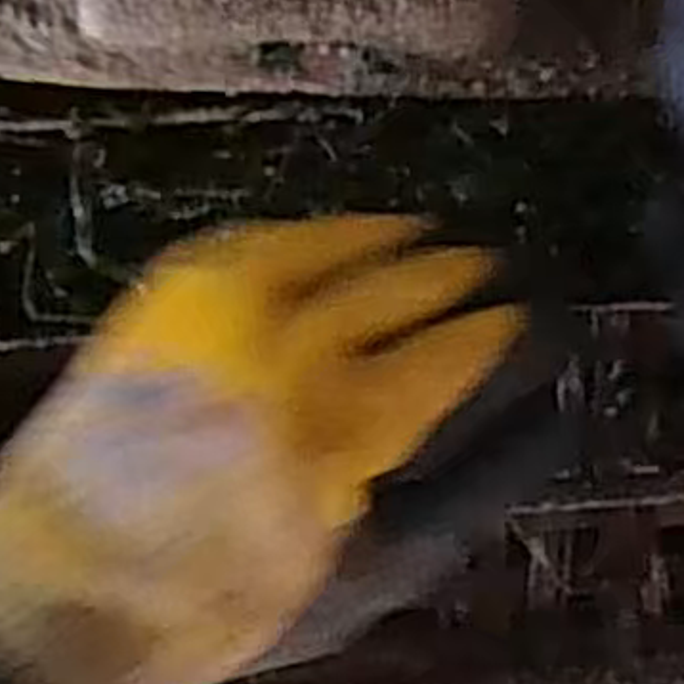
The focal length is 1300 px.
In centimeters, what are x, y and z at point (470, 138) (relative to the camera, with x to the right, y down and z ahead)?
(3.5, -5.6, 35.3)

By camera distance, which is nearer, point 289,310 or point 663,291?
point 289,310

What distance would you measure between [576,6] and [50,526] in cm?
19.1

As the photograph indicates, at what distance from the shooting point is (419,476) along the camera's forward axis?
0.993 ft

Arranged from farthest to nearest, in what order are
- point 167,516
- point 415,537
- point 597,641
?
1. point 597,641
2. point 415,537
3. point 167,516

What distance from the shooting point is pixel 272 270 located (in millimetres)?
309

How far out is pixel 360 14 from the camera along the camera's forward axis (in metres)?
0.324

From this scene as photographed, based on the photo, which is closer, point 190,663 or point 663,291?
point 190,663

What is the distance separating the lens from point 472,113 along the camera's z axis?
355mm

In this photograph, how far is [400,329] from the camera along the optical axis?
0.304 metres

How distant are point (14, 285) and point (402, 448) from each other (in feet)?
0.437

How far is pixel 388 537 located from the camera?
307mm

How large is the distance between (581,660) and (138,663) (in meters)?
0.179

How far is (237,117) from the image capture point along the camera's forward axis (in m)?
0.362

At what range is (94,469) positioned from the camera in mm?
295

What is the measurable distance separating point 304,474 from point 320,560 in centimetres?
2.2

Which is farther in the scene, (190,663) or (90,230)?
(90,230)

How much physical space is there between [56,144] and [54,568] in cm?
12.7

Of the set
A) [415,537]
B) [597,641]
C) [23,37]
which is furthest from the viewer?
[597,641]

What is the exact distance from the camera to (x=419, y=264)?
320 mm

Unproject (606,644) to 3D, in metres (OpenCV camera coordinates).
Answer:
(0.084, 0.096, 0.417)

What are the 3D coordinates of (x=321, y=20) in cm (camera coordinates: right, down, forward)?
(-0.5, -8.2, 32.5)

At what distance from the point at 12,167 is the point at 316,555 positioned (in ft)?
0.481
